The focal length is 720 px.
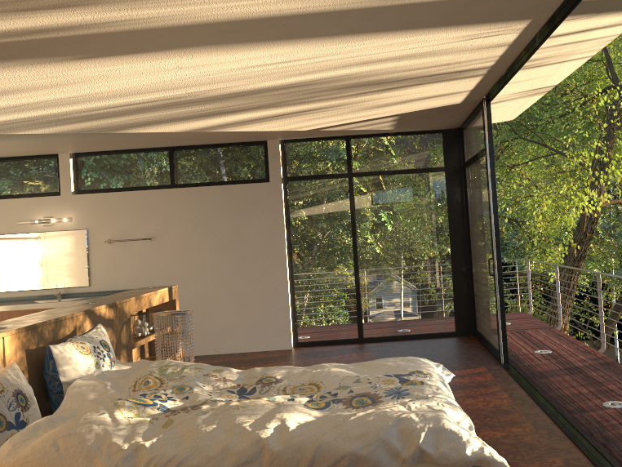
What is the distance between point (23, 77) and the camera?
3.22m

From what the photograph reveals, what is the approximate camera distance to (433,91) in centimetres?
564

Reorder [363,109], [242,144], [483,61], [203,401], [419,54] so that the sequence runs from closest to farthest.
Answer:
[203,401]
[419,54]
[483,61]
[363,109]
[242,144]

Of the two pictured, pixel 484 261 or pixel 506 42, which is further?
pixel 484 261

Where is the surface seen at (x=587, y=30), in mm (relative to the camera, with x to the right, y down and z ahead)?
(1830, -1347, 4594)

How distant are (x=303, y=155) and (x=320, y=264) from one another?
1.31m

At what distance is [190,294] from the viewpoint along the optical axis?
8.70 meters

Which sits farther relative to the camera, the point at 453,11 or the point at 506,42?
the point at 506,42

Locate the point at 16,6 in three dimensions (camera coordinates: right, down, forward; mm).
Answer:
(-952, -742, 2448)

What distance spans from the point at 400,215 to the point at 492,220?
2.06m

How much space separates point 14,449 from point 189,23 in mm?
1762

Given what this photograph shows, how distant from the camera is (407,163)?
28.1 ft

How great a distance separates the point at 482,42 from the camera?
4295 millimetres

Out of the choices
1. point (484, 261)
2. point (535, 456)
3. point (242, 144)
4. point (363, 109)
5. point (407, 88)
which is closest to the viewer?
point (535, 456)

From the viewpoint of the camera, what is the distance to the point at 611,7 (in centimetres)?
410

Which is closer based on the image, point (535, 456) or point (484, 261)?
point (535, 456)

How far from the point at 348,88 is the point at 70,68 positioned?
6.88 ft

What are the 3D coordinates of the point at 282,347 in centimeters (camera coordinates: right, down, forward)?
(-32, 134, 860)

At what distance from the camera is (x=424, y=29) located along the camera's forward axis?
147 inches

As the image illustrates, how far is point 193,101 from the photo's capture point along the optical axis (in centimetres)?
433

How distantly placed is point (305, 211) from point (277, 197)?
1.26 feet

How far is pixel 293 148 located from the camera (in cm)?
869

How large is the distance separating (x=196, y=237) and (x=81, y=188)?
1.50 meters
